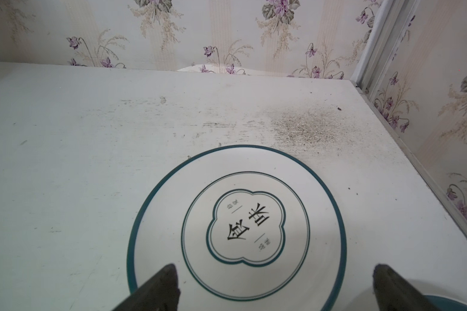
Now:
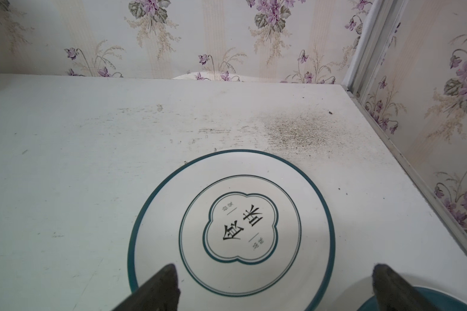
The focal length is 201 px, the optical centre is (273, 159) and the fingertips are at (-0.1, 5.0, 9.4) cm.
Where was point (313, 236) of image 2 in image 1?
[322, 238]
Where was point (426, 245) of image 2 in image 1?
[441, 250]
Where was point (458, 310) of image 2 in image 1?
out of view
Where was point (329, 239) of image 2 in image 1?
[339, 242]
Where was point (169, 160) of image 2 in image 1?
[172, 154]
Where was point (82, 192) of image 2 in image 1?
[81, 186]
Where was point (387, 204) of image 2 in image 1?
[399, 206]
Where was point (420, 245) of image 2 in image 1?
[435, 250]
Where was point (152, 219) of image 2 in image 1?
[153, 216]
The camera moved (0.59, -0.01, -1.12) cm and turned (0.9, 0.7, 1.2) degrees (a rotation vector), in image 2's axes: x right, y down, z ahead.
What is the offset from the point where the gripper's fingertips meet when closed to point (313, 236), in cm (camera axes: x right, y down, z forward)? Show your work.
Same point in image 1: (322, 238)
Lens distortion: small
Without the rotation = (322, 238) rotated by (-0.9, -0.7, -1.2) degrees = (321, 240)
Disparity in x = 321 - 313 = 8 px, too small to triangulate
Depth: about 20.4 cm
Right of the camera: about 4.0 cm
Down from the camera: about 7.3 cm
Offset = (right, down, depth) - fingertips = (4.0, 7.3, 20.4) - (-0.1, 5.0, 9.4) = (4.1, 2.3, 11.0) cm
If I closed now, would that point be between the fingertips? no
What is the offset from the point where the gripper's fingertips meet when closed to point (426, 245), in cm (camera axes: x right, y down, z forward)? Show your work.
Same point in image 1: (441, 250)
Lens distortion: small
Without the rotation = (441, 250) rotated by (-0.9, -0.7, -1.2) degrees = (440, 249)
Disparity in x = 440 - 426 = 14 px
Pixels from centre = 440 - 273 = 167 px
Depth = (focal length * move right - pixels from centre * move ahead) / disparity = (201 * 0.59 - 167 * (-1.12)) / 14 = (118.59 - (-187.04)) / 14 = 305.63 / 14 = 21.8 cm
Right of the camera: about 16.5 cm
Down from the camera: about 8.8 cm
Offset = (right, down, depth) - fingertips = (16.5, 8.8, 21.8) - (-0.1, 5.0, 9.4) = (16.6, 3.8, 12.4) cm
If I closed now, would that point be between the fingertips? no
